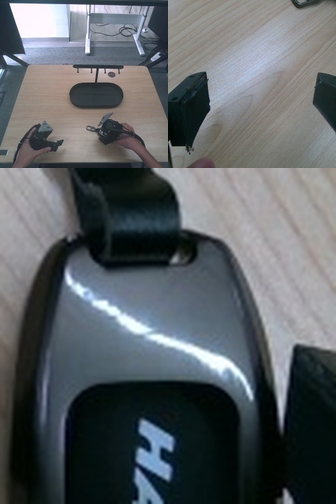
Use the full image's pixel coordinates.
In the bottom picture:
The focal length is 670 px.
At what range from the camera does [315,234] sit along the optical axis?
127mm

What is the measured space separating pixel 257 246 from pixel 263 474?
4.9 centimetres

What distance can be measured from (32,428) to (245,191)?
2.52 inches

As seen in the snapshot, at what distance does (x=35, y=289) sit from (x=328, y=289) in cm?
5.8

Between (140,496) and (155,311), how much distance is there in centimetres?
2.4

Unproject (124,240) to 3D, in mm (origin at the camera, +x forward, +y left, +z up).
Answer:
(101, 7, 14)

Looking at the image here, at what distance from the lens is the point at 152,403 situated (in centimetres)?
8.6

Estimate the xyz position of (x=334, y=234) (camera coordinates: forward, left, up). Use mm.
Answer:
(128, -29, 18)

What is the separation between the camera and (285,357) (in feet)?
0.405

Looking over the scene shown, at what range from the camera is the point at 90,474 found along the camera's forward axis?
0.084m

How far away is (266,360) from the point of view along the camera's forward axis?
3.60 inches

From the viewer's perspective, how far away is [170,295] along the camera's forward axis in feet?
0.292

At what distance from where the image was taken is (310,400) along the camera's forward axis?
0.297ft

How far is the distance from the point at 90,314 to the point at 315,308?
5.2 centimetres

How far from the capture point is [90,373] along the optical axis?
0.277 feet

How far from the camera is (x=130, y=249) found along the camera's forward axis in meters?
0.101

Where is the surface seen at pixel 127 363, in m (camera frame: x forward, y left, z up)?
(0.086, 0.005, -0.004)
